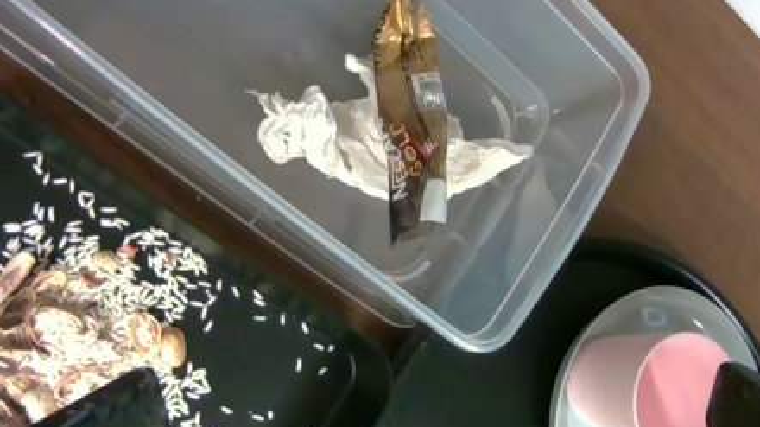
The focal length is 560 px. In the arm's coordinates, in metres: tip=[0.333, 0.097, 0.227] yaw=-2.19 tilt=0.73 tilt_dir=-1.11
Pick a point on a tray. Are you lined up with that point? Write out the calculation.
Tray: pixel (299, 376)
Going straight down, the gripper lands at: (274, 326)
Offset right in the picture ≈ 0.016 m
Offset up in the picture ≈ -0.027 m
Picture right, in the arm's axes = (cos(yaw), sin(yaw)) = (cos(-2.19), sin(-2.19)) = (-0.580, -0.814)
Picture up, in the arm's axes = (-sin(yaw), cos(yaw)) = (0.814, -0.580)
Move = offset right × picture right + offset up × picture up = 0.016 × (-0.580, -0.814) + (-0.027) × (0.814, -0.580) = (-0.031, 0.003) m
Goal = tip + move = (0.333, 0.097) + (-0.031, 0.003) = (0.302, 0.100) m
Distance to move = √((-0.031)² + 0.003²) = 0.031 m
Lined up (within 0.02 m)? 0.031 ≥ 0.02, so no
